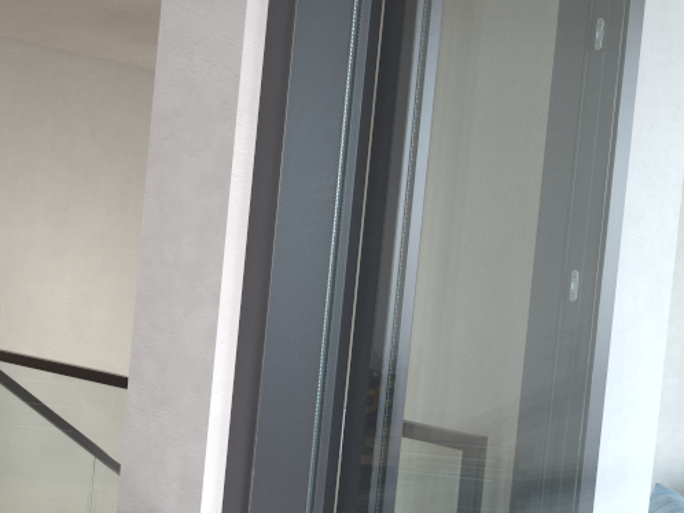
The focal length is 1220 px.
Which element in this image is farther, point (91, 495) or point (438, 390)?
point (91, 495)

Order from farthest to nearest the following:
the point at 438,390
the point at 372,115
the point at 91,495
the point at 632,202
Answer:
the point at 91,495 > the point at 372,115 > the point at 438,390 > the point at 632,202

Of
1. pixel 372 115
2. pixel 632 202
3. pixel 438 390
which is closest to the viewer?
pixel 632 202

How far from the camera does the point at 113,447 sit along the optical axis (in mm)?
4999

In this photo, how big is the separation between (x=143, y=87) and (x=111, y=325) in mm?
1558

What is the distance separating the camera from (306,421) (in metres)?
1.88

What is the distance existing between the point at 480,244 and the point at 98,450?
3661 mm

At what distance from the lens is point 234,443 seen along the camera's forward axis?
183 centimetres

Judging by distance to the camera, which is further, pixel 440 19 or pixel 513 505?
pixel 440 19

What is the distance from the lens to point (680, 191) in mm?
1530

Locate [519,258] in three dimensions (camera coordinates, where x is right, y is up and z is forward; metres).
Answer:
(0.24, 0.00, 1.67)

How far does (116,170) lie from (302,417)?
6.06 meters

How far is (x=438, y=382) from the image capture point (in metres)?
1.74

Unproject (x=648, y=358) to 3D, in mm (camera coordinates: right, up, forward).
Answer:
(376, -127, 1539)

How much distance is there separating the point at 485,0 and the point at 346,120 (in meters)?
0.29

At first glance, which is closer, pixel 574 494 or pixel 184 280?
pixel 574 494

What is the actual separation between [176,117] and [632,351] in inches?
31.1

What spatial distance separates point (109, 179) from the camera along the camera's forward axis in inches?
302

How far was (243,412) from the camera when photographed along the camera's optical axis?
5.98 feet

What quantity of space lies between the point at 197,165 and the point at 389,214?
304 mm

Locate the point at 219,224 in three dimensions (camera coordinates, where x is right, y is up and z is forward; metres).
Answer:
(-0.18, 0.05, 1.82)

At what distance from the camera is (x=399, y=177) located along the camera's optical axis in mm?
1819

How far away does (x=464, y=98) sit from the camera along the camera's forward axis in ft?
5.75
